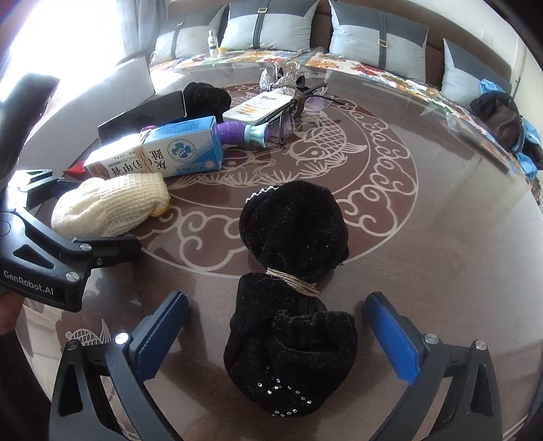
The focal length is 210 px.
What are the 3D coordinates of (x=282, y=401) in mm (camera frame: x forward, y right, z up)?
(62, 3, -66)

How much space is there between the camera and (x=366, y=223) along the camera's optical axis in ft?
0.46

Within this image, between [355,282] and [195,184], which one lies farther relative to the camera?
[195,184]

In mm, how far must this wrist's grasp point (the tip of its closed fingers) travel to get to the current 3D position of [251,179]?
87

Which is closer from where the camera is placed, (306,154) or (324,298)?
(324,298)

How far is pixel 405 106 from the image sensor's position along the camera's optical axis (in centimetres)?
27.7

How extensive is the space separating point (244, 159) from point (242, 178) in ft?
0.08

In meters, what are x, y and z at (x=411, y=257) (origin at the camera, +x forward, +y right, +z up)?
(0.125, 0.096, -0.018)

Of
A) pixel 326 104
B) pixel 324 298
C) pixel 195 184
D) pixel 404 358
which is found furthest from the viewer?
pixel 326 104

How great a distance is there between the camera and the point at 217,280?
11.9 centimetres

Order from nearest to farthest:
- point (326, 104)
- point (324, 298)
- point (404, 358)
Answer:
point (404, 358) → point (324, 298) → point (326, 104)

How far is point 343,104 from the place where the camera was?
0.25 meters

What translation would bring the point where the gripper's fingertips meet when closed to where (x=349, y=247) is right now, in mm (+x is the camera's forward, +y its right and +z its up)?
(1, 47, 27)

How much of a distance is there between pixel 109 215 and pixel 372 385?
0.20 metres

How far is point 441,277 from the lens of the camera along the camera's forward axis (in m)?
0.12

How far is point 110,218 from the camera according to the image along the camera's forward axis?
4.51 inches

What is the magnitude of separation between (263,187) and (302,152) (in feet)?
0.19

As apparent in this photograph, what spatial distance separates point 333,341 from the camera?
0.07 metres

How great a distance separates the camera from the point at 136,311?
0.10 metres

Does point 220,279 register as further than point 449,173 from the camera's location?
No

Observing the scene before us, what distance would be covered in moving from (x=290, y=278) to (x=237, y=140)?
0.14 metres

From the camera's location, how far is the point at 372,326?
0.10 m

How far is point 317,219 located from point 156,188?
0.12m

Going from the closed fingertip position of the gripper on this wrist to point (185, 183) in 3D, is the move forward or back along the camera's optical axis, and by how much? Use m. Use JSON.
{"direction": "forward", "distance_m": 0.032}

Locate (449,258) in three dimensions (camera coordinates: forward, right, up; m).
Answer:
(0.123, 0.139, -0.020)

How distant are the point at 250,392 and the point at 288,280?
0.173ft

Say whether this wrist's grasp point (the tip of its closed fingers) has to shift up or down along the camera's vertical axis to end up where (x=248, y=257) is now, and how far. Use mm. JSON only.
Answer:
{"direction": "up", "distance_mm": 21}
